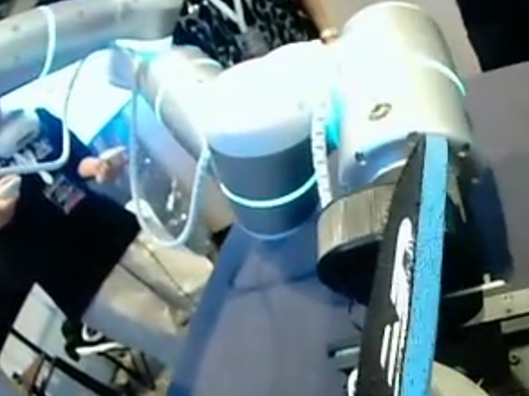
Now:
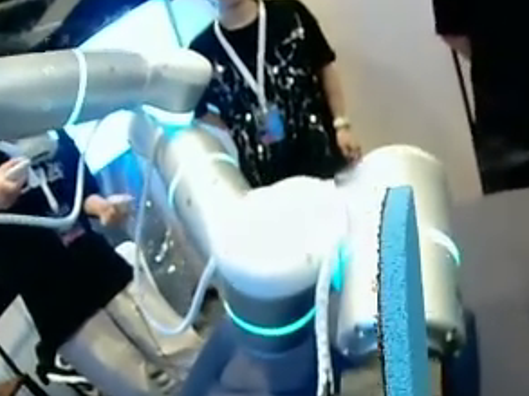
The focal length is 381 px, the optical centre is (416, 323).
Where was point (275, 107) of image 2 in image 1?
[257, 30]
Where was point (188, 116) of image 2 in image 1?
[166, 41]
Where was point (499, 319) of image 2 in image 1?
[516, 171]
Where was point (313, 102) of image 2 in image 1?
[296, 20]
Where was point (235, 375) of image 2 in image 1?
[248, 275]
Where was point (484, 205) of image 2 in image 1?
[485, 77]
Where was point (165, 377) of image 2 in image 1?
[189, 316]
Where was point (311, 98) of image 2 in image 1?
[293, 16]
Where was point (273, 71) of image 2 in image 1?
out of view
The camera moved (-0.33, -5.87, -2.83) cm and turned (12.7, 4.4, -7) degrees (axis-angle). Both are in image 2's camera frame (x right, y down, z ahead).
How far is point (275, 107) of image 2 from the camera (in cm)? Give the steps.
In image 1: (257, 30)
Lens distortion: too large to triangulate
Depth by eye ≈ 92.7 cm
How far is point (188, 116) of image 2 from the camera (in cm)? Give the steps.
In image 1: (166, 41)
Lens distortion: too large to triangulate
Depth by eye ≈ 42.9 cm
